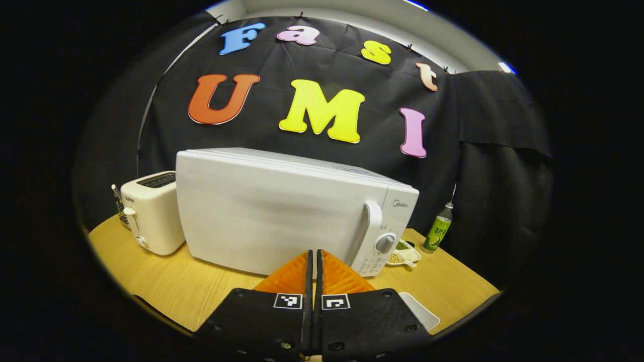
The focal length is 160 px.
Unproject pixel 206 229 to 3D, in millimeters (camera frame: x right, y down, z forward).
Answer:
(-177, 81, 195)

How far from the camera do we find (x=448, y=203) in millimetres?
389

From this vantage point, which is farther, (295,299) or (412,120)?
(412,120)

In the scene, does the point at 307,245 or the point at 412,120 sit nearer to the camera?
the point at 307,245

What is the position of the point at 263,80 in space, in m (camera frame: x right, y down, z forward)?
(-0.241, -0.498, 0.516)

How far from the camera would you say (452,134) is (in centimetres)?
69.6

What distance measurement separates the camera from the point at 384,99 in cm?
62.9

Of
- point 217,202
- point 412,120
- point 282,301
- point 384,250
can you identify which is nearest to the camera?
point 282,301

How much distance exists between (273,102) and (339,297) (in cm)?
68.3

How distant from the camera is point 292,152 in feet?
1.979

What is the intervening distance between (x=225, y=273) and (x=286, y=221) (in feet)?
0.600

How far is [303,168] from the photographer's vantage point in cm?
20.3

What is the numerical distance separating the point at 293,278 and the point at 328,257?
0.045 m

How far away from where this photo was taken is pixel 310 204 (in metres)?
0.207

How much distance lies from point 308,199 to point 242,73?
712 mm

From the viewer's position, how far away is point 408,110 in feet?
2.092

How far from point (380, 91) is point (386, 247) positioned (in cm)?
75.6

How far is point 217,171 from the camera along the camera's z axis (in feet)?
0.579

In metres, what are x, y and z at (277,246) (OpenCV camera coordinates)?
(-0.064, 0.107, 0.218)

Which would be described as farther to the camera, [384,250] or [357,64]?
[357,64]

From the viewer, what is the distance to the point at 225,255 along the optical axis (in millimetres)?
213

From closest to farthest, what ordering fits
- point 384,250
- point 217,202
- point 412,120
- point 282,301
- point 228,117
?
point 282,301, point 217,202, point 384,250, point 228,117, point 412,120

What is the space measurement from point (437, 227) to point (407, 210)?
289 millimetres
